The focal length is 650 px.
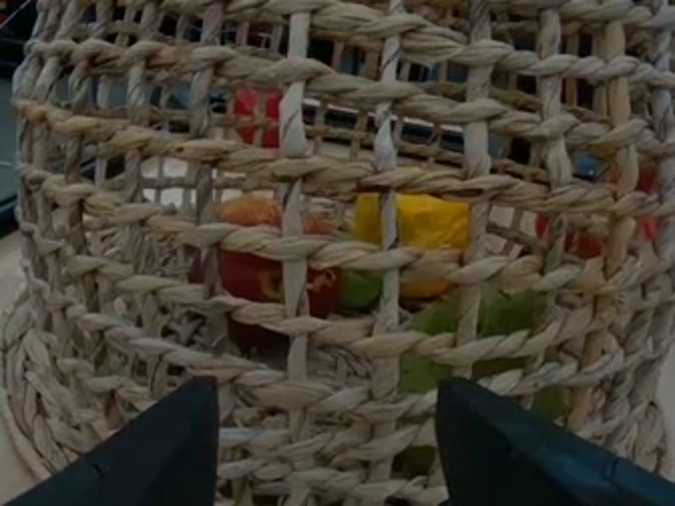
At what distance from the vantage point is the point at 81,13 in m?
0.219

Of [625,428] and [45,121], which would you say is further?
[625,428]

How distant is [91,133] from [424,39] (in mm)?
107

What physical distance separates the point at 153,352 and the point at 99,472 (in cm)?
14.8

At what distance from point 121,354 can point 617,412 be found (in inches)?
7.06

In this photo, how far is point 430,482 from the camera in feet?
0.702

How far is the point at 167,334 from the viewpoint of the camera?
215mm

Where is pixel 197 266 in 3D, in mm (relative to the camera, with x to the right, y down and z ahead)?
(-45, 4, 204)

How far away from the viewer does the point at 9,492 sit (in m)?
0.258

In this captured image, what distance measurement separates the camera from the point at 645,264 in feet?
0.730

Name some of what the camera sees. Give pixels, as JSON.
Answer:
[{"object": "basket", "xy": [374, 249]}]

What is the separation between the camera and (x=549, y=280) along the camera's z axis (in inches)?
7.96

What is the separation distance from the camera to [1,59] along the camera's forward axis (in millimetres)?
4157

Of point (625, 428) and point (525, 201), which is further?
point (625, 428)

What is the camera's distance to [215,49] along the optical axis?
0.194 m

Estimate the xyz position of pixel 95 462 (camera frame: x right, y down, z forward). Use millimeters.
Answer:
(-27, 24, 69)

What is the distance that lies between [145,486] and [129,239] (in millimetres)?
154

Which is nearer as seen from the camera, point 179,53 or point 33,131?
point 179,53
